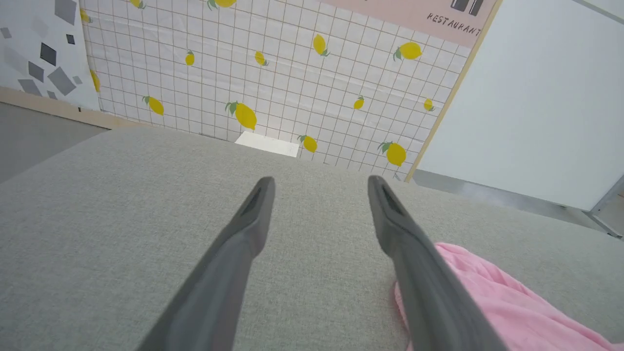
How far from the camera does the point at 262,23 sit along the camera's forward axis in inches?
29.39

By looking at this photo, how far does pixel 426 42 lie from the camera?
741 millimetres

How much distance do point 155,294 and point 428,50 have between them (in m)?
0.891

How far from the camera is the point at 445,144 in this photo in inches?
42.38

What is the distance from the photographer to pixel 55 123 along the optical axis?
95.1 cm

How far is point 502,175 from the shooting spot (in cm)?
113.9

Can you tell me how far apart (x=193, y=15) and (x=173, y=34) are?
0.097 metres

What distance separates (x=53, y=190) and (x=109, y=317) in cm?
18.1

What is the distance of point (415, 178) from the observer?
1189 mm

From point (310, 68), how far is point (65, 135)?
0.995 metres

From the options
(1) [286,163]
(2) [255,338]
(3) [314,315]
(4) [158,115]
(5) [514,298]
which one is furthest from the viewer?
(4) [158,115]

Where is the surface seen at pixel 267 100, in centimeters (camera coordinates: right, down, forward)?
(-15.1, -24.1, 87.3)

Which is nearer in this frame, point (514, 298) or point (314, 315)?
point (314, 315)

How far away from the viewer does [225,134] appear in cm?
95.5

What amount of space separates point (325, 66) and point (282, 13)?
0.203 m

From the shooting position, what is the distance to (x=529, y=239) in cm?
36.2

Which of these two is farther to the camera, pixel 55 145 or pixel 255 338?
pixel 55 145

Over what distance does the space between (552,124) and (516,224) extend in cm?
96.4

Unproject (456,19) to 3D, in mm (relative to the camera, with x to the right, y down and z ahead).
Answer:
(444, -443, 704)

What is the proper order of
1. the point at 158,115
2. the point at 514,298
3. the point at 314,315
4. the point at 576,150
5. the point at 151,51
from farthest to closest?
the point at 576,150 → the point at 158,115 → the point at 151,51 → the point at 514,298 → the point at 314,315

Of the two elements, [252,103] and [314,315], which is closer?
[314,315]

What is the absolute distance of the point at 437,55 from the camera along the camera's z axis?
29.82 inches

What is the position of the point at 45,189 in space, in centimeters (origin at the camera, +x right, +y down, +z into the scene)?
(-28.8, 2.6, 24.9)
